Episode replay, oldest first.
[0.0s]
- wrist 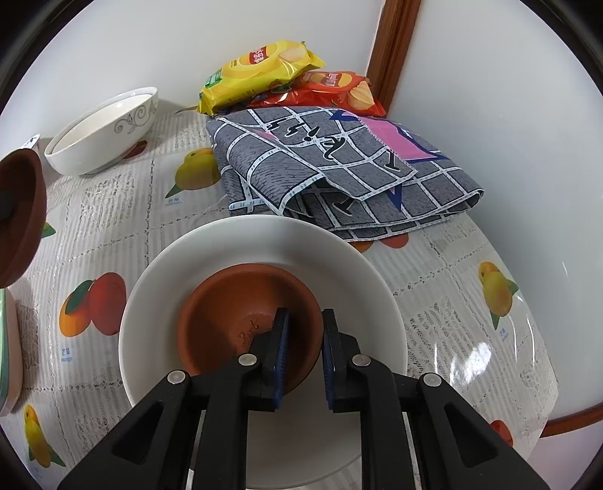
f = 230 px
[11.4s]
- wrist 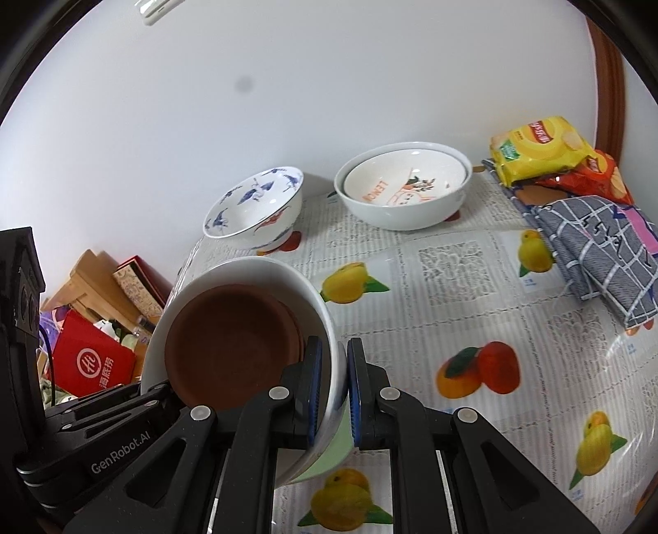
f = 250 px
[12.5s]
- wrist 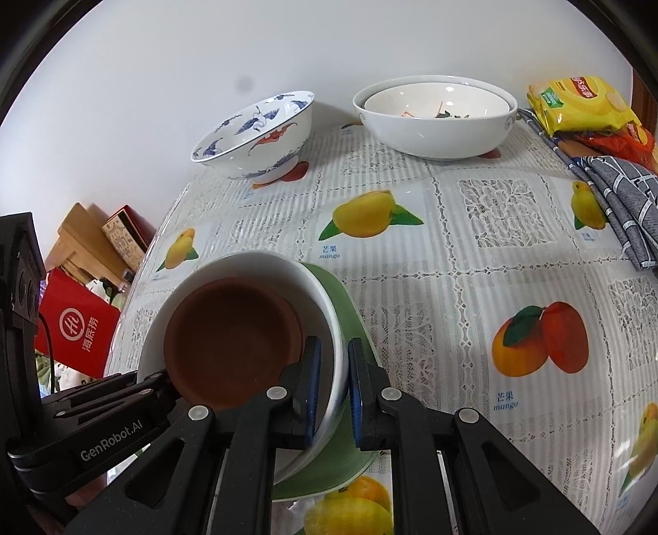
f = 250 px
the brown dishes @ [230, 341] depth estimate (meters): 0.123
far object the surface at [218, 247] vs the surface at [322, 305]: surface at [218, 247]
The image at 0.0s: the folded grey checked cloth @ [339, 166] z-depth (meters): 0.198
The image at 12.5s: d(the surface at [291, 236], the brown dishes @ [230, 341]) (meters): 0.131
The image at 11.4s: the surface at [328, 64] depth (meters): 0.281
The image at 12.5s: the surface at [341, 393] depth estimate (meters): 0.083
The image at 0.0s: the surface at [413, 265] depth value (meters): 0.184
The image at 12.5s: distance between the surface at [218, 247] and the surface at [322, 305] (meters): 0.206
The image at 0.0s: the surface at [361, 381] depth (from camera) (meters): 0.070
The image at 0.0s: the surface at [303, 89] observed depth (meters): 0.269
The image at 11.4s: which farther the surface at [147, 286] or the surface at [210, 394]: surface at [147, 286]
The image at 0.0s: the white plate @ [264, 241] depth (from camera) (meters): 0.118
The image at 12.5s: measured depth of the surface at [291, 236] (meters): 0.231
